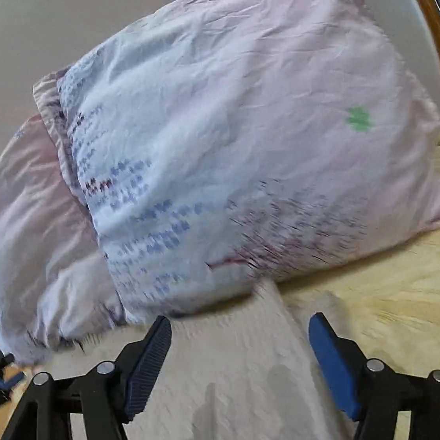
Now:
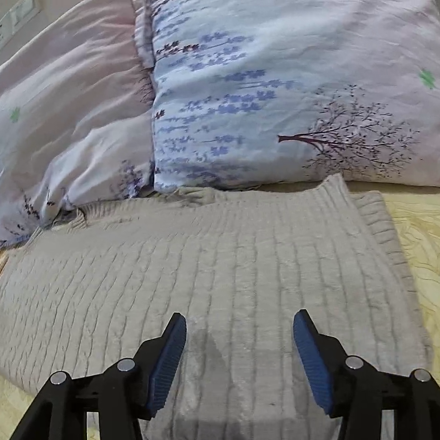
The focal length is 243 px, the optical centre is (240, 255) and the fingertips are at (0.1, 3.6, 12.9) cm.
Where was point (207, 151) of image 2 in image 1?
[153, 292]
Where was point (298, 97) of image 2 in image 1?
[212, 219]
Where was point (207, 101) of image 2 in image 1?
[135, 242]
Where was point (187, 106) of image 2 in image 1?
[122, 248]
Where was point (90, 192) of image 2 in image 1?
[78, 328]
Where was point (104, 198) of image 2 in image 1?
[91, 331]
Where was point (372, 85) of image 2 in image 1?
[289, 170]
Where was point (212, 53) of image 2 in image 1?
[123, 188]
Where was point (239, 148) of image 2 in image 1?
[178, 284]
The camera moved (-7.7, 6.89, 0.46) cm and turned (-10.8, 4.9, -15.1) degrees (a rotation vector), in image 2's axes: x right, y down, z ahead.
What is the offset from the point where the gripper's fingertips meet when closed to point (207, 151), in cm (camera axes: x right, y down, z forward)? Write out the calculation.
Match in image 1: (153, 292)
Lens distortion: small
Without the rotation = (153, 292) rotated by (10.8, -4.9, 15.1) degrees = (128, 219)
Parallax in x = 128 - 207 = -79 px
Pixels from centre = 128 - 240 = -112 px
Depth = (focal length * move right - pixels from centre * move ahead) / parallax = (243 * (-7.7) - (-112) * 0.46) / (-79) = (-1871.1 - (-51.52)) / (-79) = -1819.58 / (-79) = 23.0 cm
Right of the camera ≈ -3.4 cm
Down from the camera ≈ -10.6 cm
From the fingertips = (right, down, depth) - fingertips = (-3.4, -10.6, 23.0) - (0.1, 3.6, 12.9) = (-3.5, -14.2, 10.1) cm
Between the fingers? no
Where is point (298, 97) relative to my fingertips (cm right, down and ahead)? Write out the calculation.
Match in image 1: (212, 219)
Lens distortion: too large to triangulate
Depth ≈ 17.7 cm
Right of the camera ≈ 5.2 cm
Down from the camera ≈ -14.0 cm
From the fingertips = (right, down, depth) - fingertips = (5.2, -14.0, 17.7) - (0.1, 3.6, 12.9) = (5.1, -17.6, 4.8) cm
Between the fingers? no
